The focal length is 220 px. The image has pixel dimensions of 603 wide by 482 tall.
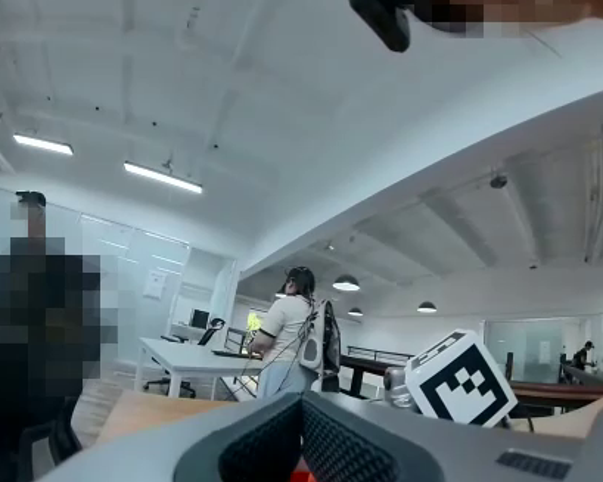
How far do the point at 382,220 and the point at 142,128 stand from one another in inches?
174.17

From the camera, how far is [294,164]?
3.512 meters

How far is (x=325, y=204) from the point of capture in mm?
2224

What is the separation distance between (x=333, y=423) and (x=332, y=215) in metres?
1.984

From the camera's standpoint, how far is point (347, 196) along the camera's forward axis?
1911 millimetres

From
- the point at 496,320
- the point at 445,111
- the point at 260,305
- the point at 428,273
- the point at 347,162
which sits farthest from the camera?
the point at 260,305

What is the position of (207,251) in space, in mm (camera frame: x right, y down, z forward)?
(-1826, 159, 4129)

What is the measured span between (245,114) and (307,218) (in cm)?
178.3

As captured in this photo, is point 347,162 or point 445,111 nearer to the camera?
point 445,111

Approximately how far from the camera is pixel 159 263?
362.4 cm

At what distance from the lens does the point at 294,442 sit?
0.077m

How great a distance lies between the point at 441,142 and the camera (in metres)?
1.205

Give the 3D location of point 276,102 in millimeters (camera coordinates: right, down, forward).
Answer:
(-313, -1799, 2730)

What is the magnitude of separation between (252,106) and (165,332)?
381.2 cm

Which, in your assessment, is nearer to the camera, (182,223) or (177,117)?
(177,117)

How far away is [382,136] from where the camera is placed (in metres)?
1.760

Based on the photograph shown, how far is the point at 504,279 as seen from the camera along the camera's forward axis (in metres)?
4.165

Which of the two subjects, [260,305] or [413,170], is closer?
[413,170]

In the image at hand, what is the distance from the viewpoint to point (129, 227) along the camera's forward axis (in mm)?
3492

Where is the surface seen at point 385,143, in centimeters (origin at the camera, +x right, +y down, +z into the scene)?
(65.3, -78.7, 168.8)

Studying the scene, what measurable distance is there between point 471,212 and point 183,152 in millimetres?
4889

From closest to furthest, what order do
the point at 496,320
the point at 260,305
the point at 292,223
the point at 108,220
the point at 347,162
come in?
the point at 347,162
the point at 292,223
the point at 108,220
the point at 496,320
the point at 260,305

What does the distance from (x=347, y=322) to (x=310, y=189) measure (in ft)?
19.489
